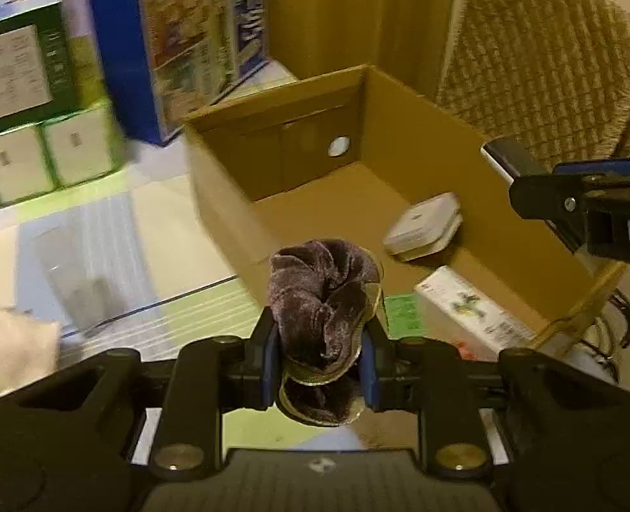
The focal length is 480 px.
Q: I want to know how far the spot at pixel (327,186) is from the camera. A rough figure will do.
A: 55 cm.
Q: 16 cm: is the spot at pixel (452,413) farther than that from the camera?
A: Nope.
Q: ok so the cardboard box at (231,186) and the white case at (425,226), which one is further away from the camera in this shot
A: The white case.
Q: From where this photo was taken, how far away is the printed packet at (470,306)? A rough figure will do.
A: 40 cm.
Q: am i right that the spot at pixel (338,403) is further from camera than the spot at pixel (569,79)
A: Nope.
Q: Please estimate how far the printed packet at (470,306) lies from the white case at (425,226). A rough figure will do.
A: 8 cm.
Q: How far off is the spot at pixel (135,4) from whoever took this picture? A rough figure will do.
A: 46 cm.
